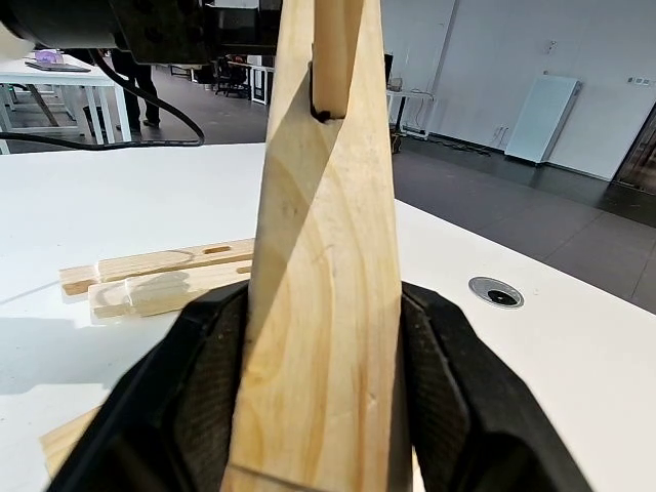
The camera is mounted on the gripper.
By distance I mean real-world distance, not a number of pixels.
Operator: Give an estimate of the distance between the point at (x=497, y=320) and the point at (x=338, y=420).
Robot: I get 291 mm.
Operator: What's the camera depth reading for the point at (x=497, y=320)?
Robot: Its depth is about 308 mm.
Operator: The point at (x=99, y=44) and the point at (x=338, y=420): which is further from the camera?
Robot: The point at (x=99, y=44) is further away.
